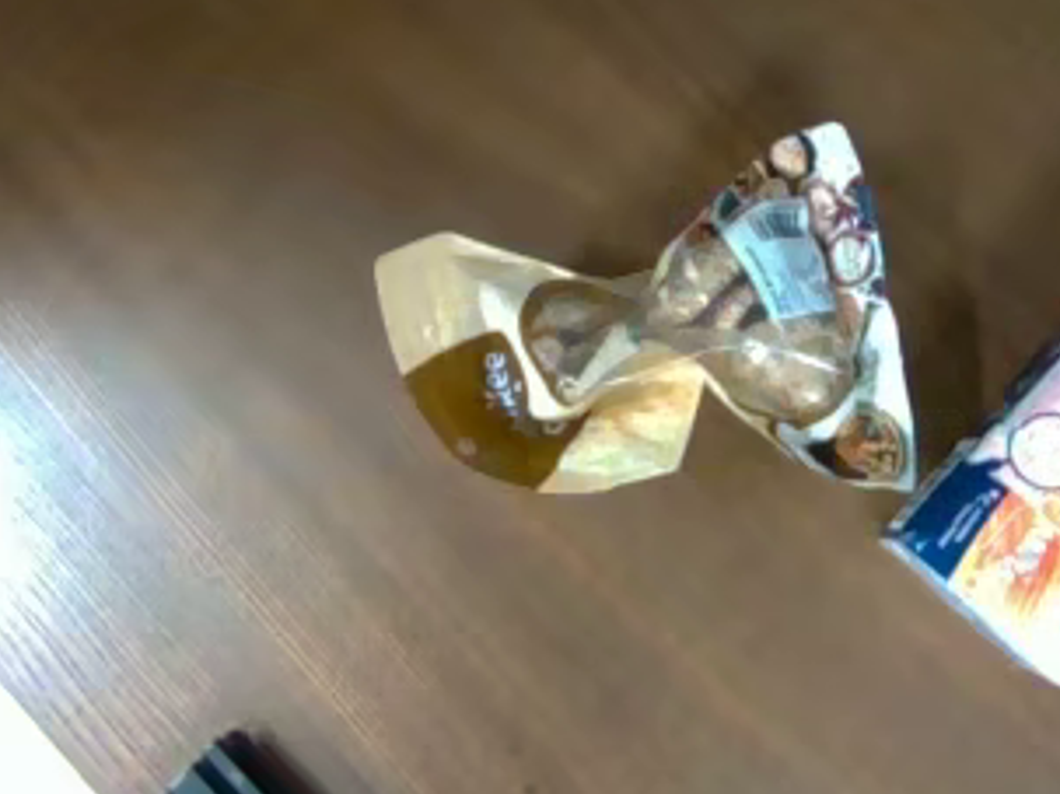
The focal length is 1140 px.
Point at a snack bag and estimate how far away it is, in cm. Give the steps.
Pixel: (561, 362)
Edge pixels: (412, 392), (886, 303)
Apparent size = √((886 − 412)² + (392 − 303)²) = 482 px
Actual size ≈ 18.6 cm
Distance = focal length × actual size / apparent size = 1140 × 18.6 / 482 = 44.0 cm
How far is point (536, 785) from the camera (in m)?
0.46
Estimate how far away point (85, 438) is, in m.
0.51
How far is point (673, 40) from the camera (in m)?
0.52
